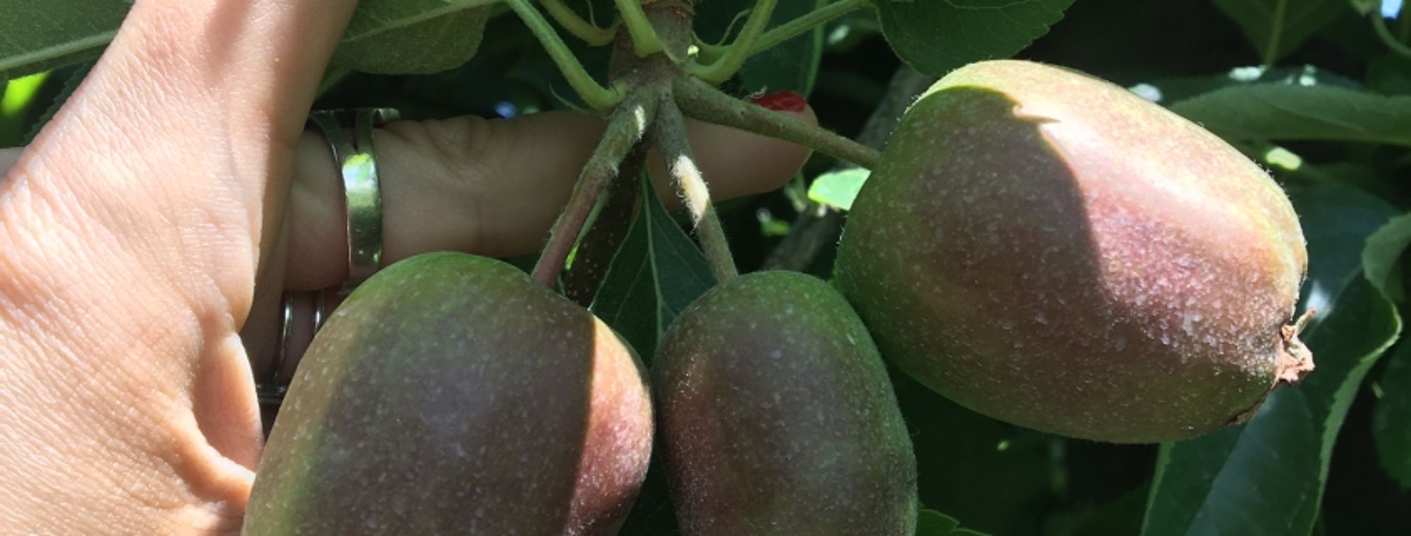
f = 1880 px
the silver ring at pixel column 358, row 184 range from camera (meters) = 0.231
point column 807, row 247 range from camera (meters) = 0.260
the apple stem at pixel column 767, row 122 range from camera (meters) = 0.203
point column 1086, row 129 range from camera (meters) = 0.184
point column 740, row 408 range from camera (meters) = 0.179
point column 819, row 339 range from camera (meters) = 0.181
